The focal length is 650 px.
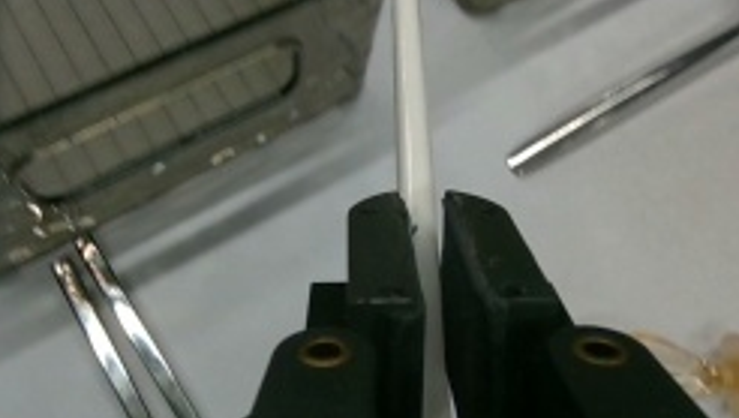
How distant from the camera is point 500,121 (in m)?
0.25

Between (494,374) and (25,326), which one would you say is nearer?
(494,374)

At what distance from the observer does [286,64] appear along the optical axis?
0.630 feet

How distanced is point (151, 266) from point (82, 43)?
0.09 meters

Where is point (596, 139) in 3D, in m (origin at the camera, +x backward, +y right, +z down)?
(-0.252, 0.088, -0.027)

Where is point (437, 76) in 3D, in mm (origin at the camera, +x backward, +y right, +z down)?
(-255, 26, -52)

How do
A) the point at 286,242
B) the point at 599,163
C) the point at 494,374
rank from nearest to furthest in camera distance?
the point at 494,374, the point at 286,242, the point at 599,163

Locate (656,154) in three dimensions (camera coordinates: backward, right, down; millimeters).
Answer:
(-253, 111, -21)

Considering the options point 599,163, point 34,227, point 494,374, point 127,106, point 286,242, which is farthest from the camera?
point 599,163

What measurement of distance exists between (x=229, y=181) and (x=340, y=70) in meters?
0.06

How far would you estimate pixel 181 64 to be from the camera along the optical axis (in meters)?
0.16

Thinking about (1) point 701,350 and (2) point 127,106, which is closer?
(2) point 127,106

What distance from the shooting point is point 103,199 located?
0.20 metres

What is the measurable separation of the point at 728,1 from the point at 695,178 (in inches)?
3.64

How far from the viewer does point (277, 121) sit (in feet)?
0.73

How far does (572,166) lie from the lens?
247 mm

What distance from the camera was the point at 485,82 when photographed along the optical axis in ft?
0.84

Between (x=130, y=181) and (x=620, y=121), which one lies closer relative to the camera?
(x=130, y=181)

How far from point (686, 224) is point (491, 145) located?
0.08 m

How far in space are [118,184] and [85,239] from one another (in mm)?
29

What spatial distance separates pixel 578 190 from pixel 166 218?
0.15 m

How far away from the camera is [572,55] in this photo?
26.5 centimetres

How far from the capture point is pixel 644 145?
25.3cm
